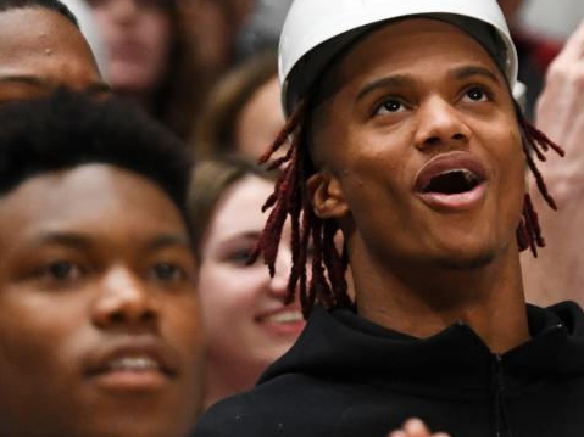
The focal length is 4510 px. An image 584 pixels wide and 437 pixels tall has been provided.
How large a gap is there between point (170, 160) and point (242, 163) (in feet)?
16.6

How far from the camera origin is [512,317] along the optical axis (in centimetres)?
751

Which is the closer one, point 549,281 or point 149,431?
point 149,431

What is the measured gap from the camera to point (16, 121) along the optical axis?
574cm

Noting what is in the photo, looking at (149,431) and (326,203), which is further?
(326,203)

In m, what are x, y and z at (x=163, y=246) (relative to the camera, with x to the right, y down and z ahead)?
(-0.16, 0.03, 5.57)

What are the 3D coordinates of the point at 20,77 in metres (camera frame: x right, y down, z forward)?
(-0.44, -0.23, 7.24)

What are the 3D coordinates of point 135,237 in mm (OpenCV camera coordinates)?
(-190, 24, 5501)

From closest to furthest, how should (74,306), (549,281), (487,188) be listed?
(74,306)
(487,188)
(549,281)

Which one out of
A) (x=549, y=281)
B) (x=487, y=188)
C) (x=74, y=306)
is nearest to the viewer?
(x=74, y=306)

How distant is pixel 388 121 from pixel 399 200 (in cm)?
16

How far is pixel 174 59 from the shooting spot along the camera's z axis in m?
14.6

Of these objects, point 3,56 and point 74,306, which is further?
point 3,56

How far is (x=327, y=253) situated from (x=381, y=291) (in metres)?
0.39

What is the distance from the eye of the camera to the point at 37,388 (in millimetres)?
5387

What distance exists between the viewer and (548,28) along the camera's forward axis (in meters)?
14.6

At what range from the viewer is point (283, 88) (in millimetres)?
7783

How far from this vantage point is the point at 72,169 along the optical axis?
5.62 metres

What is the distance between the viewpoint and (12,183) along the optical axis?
562 cm

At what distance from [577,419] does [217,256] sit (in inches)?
124

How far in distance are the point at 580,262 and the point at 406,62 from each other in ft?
5.69

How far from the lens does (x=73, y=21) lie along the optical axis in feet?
25.0

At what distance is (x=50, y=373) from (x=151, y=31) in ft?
30.7
